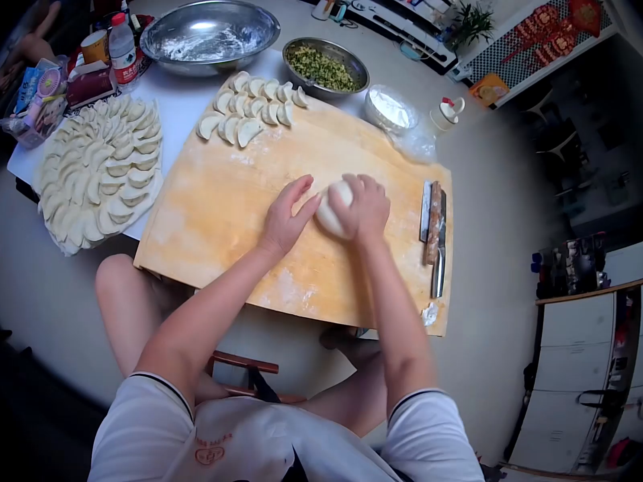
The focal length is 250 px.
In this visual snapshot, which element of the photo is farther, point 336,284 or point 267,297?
point 336,284

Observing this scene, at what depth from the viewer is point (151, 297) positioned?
36.8cm

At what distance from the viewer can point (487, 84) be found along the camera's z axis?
5.977 feet

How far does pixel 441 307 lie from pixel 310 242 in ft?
1.20

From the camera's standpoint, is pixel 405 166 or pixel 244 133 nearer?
pixel 244 133

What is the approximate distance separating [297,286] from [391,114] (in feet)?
1.84

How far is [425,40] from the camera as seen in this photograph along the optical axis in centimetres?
146.9

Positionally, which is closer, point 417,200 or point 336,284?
point 336,284

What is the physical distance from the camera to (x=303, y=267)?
17.45 inches

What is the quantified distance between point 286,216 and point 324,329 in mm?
650

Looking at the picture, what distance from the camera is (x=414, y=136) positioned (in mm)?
618

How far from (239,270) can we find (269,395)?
0.28m

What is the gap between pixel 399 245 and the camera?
548 millimetres

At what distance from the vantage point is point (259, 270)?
374 mm

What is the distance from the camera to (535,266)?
174.7 centimetres

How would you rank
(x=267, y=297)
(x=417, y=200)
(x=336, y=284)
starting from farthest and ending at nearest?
(x=417, y=200) → (x=336, y=284) → (x=267, y=297)

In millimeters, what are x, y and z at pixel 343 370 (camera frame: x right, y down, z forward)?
(56, 354, 606)

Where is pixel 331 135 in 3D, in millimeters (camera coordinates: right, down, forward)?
(22, -243, 535)

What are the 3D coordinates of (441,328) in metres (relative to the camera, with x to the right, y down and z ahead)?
(0.294, 0.219, 0.533)

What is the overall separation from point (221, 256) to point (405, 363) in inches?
13.36

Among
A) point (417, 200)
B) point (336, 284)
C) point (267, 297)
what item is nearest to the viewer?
point (267, 297)

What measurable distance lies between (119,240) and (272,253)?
402 mm

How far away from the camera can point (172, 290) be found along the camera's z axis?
501mm
